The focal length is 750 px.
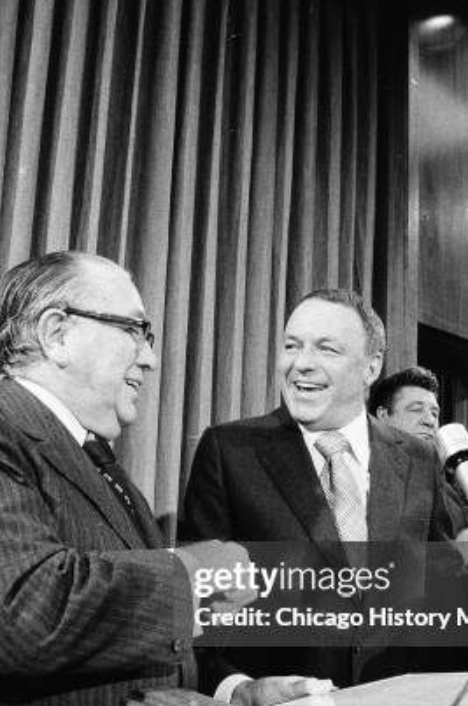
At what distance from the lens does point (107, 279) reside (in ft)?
3.91

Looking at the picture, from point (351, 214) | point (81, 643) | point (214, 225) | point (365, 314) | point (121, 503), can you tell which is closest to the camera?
point (81, 643)

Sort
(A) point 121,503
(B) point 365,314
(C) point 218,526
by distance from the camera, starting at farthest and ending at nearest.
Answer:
(B) point 365,314, (C) point 218,526, (A) point 121,503

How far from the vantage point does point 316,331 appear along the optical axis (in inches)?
62.0

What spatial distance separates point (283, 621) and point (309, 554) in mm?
128

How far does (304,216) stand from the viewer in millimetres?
2600

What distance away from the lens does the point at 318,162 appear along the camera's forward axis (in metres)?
2.73

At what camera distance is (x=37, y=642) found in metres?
0.69

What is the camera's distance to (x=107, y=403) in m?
1.11

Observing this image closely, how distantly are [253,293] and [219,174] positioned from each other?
0.38 metres

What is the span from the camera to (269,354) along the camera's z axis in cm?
241

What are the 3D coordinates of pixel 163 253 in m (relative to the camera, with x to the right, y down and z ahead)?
(-0.19, -0.27, 2.11)

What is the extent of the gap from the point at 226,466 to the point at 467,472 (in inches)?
27.2

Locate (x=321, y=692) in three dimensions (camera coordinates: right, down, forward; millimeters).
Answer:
(94, 364, 773)

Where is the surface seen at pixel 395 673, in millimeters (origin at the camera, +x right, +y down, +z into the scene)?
(302, 600, 1347)

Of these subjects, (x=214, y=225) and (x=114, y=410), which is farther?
(x=214, y=225)

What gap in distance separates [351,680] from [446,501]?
426 millimetres

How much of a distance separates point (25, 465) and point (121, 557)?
0.18 m

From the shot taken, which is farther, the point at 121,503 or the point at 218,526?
the point at 218,526

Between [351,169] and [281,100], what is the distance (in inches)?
14.5

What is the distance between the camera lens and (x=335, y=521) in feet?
4.52

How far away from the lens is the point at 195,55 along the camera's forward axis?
233cm

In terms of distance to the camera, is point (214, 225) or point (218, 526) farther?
point (214, 225)
